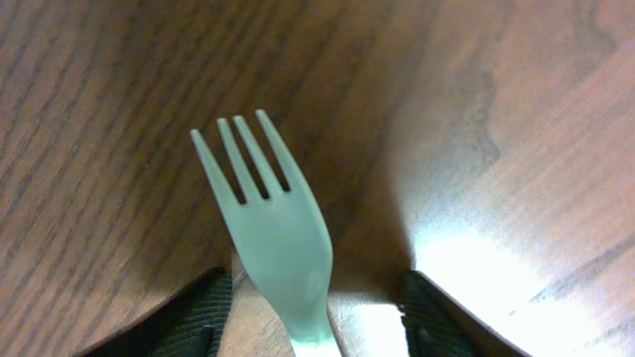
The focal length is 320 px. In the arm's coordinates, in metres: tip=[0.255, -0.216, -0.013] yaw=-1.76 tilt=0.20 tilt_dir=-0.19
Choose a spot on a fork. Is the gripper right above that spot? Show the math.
Fork: at (276, 226)
Going straight down, the gripper lands at: (313, 295)
Error right in the image ≈ -0.010 m
Error up in the image ≈ 0.022 m
Image right, in the arm's axes = (cos(yaw), sin(yaw)) = (cos(-1.76), sin(-1.76)) = (-0.188, -0.982)
Image up, in the arm's axes = (-sin(yaw), cos(yaw)) = (0.982, -0.188)
Move = error right × image right + error up × image up = -0.010 × (-0.188, -0.982) + 0.022 × (0.982, -0.188) = (0.023, 0.006) m
Goal = tip + move = (0.255, -0.216) + (0.023, 0.006) = (0.278, -0.210) m
Length of the move = √(0.023² + 0.006²) = 0.024 m
Lined up (within 0.02 m)? 0.024 ≥ 0.02, so no
